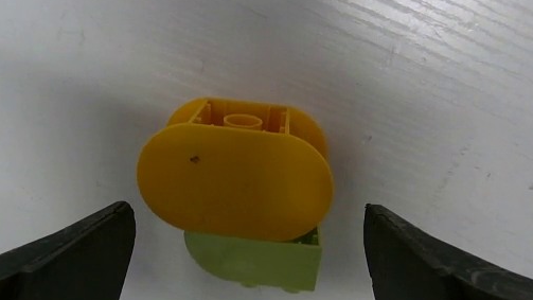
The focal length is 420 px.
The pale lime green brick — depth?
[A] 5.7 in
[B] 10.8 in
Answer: A
